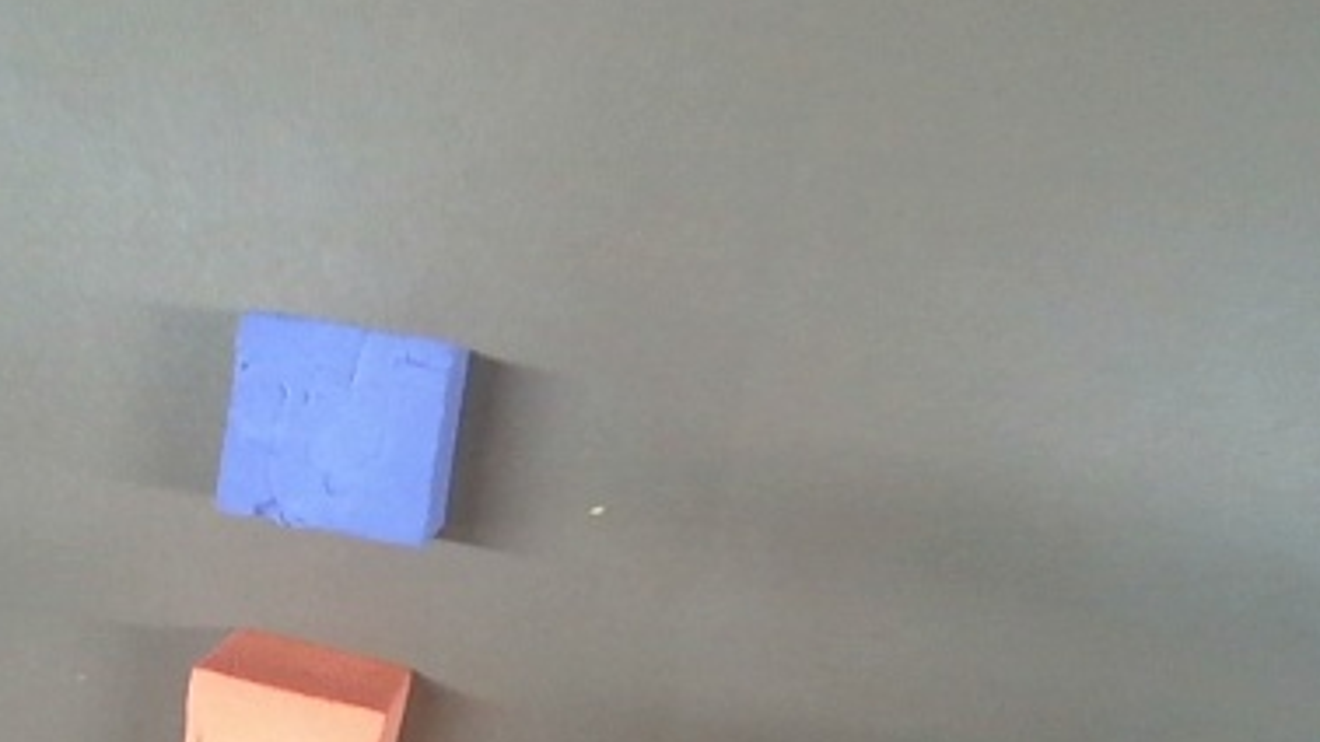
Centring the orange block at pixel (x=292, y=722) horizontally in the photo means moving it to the right.
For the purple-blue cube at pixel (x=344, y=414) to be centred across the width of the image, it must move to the right.
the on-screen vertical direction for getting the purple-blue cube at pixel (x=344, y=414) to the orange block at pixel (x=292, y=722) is down
